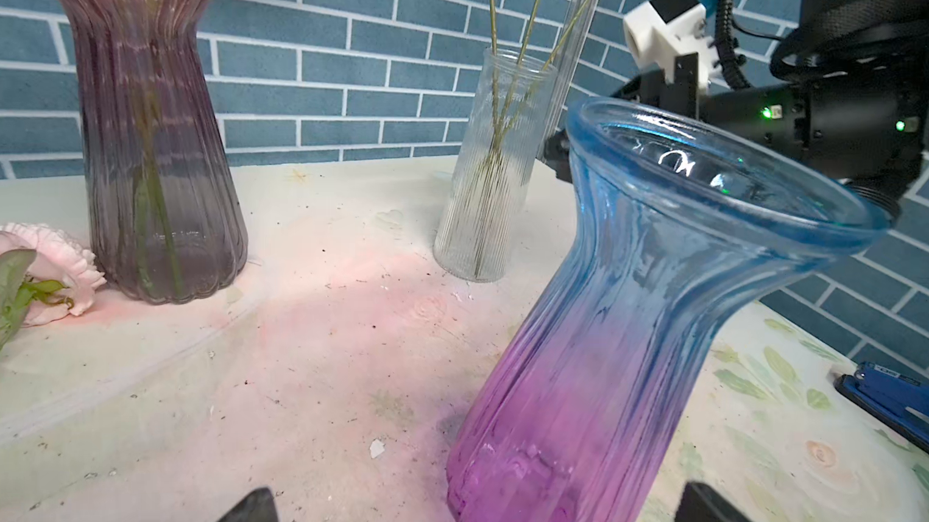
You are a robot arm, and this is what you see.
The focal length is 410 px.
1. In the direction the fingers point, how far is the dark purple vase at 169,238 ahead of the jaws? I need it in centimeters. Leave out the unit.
21.1
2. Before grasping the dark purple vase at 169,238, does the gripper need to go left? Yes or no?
yes
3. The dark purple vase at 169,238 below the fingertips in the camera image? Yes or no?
no
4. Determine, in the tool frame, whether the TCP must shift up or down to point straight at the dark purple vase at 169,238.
down
